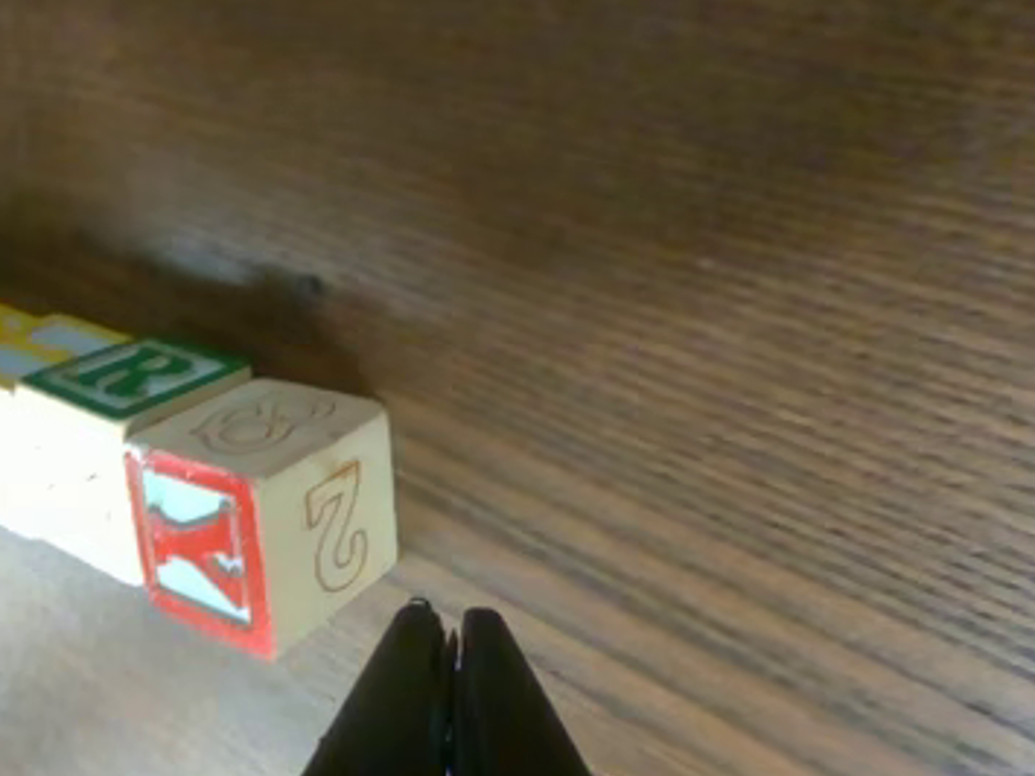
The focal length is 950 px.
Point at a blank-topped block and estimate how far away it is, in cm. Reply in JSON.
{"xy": [260, 471], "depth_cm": 13.3}
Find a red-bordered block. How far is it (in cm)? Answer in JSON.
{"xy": [196, 509], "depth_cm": 13.9}
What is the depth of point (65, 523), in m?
0.164
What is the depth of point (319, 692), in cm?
18.5
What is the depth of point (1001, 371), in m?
0.100
